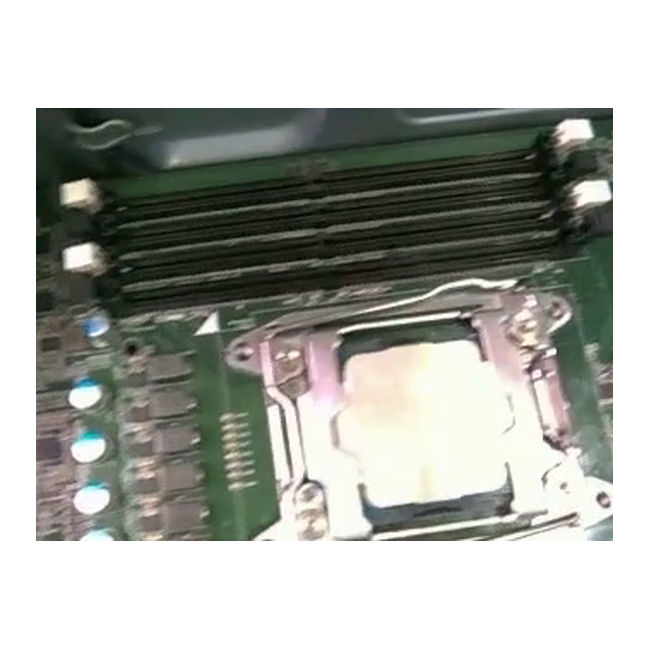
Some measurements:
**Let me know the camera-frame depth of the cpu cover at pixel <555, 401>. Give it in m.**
approximately 0.195 metres

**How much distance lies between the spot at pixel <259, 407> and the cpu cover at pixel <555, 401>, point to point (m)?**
approximately 0.084 metres

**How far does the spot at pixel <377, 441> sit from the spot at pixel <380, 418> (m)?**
approximately 0.006 metres

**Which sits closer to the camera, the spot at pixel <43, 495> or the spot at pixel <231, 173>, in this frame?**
the spot at pixel <43, 495>

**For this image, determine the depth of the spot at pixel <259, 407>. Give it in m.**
approximately 0.194 metres

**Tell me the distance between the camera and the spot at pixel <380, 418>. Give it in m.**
approximately 0.188 metres

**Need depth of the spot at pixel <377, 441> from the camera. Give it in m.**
approximately 0.186 metres

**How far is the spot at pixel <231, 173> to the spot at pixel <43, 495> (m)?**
approximately 0.112 metres

